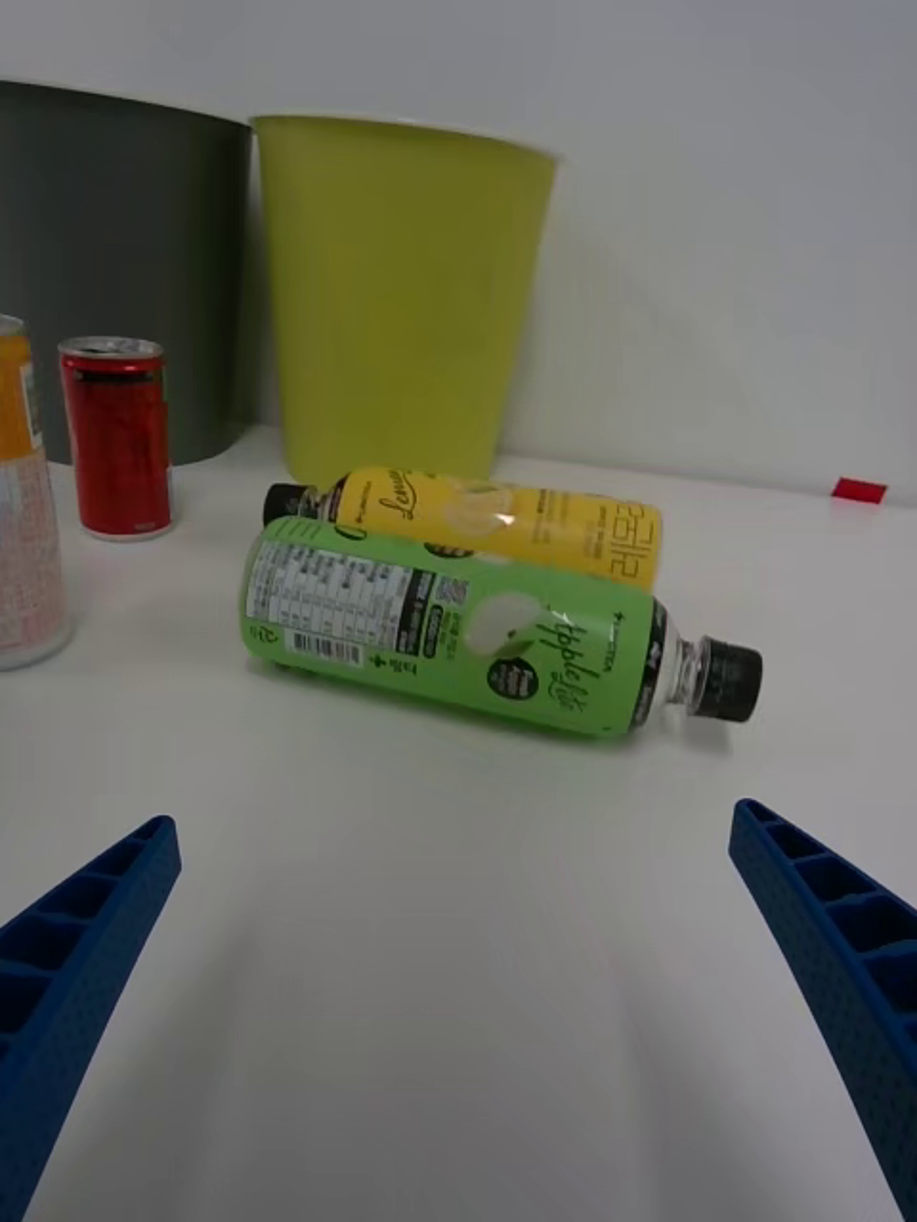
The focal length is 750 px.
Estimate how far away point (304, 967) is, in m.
0.202
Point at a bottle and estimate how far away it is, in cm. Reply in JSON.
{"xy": [491, 634], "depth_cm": 28.0}
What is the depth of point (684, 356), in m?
0.629
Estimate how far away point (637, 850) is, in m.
0.254
